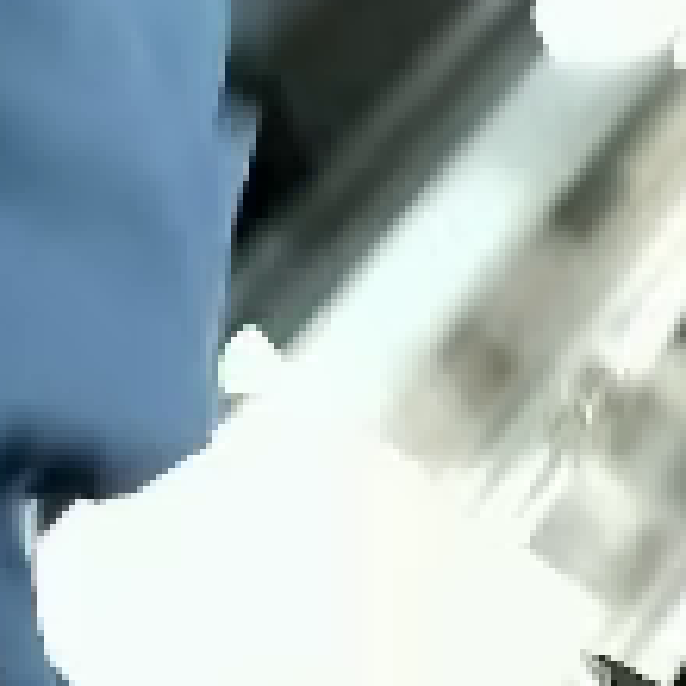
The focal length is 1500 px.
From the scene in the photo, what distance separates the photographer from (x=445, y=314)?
470 mm

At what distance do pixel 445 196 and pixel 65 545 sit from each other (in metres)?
0.163

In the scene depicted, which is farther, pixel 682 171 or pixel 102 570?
pixel 682 171

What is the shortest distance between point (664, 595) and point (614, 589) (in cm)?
2.8

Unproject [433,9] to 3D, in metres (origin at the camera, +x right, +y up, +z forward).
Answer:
(0.027, 0.102, 0.472)

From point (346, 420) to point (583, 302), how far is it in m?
0.118

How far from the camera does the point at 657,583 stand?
58.9cm

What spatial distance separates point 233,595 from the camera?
422 millimetres

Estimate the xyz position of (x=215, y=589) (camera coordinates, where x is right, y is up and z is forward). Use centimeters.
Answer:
(-3.6, -6.9, 41.6)

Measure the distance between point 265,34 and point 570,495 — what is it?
19.5cm

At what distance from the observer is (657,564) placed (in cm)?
59.0

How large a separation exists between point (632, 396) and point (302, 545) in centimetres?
12.6

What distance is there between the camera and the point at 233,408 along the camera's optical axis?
41.5 centimetres

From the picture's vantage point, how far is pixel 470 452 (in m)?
0.493

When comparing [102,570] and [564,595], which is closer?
[102,570]

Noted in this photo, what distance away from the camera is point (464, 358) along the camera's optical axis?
0.484 m

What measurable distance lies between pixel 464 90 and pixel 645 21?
0.084 meters

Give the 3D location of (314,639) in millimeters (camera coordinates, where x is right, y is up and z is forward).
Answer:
(-8, -90, 450)

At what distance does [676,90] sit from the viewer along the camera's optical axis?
0.548 m

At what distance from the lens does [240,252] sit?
430 mm
